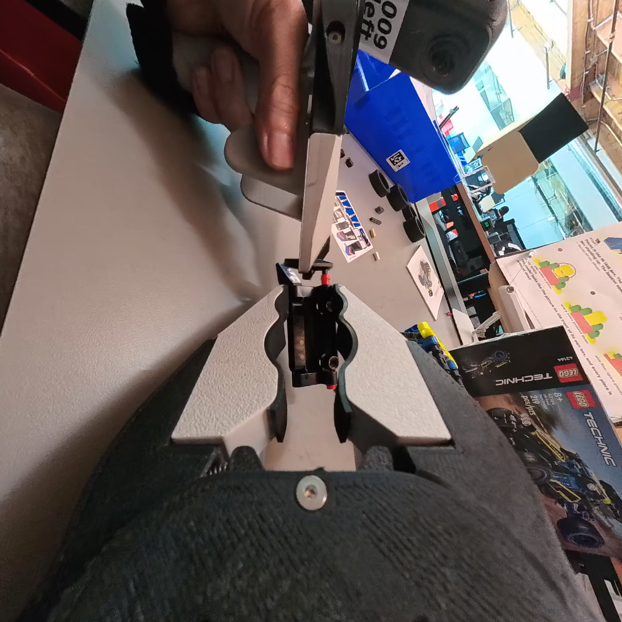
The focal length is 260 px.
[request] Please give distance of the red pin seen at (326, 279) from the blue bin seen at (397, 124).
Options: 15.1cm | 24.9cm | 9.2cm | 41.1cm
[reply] 41.1cm
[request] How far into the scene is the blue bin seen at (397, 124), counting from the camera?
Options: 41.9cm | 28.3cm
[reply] 41.9cm
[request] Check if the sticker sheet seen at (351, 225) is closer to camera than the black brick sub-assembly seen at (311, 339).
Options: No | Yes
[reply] No
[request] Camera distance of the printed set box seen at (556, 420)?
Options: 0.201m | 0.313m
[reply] 0.313m
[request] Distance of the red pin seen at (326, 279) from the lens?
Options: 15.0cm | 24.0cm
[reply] 15.0cm
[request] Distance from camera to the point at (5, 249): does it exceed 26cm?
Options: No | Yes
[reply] No
